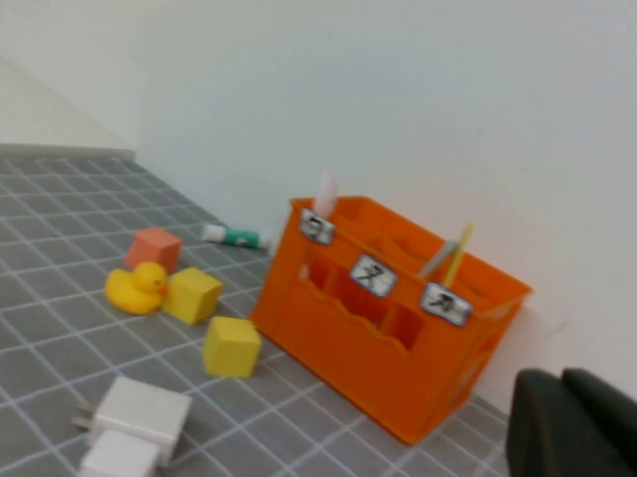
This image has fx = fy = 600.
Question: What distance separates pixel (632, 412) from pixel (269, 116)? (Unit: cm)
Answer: roughly 68.8 cm

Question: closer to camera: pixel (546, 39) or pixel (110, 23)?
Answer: pixel (546, 39)

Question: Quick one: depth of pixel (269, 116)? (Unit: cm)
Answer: roughly 74.7 cm

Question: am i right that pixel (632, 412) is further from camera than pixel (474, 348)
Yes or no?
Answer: no

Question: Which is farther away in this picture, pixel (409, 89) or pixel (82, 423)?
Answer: pixel (409, 89)

